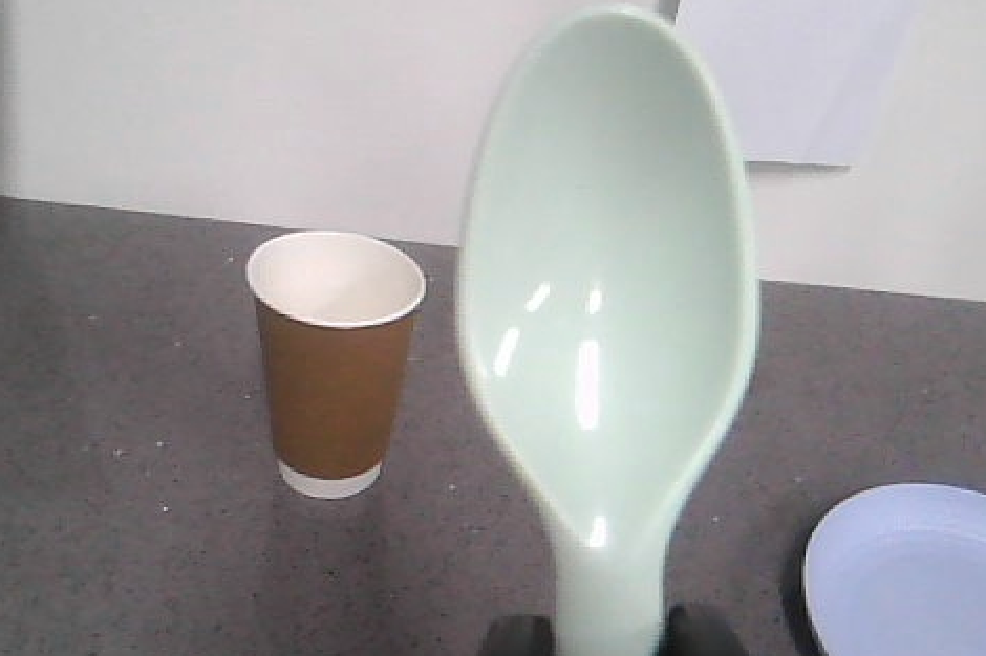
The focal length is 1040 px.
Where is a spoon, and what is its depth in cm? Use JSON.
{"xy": [609, 298], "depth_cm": 13.5}
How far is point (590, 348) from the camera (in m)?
0.13
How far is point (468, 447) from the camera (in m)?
0.65
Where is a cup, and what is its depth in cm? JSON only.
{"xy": [338, 292], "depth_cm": 57.5}
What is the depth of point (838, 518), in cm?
61.6
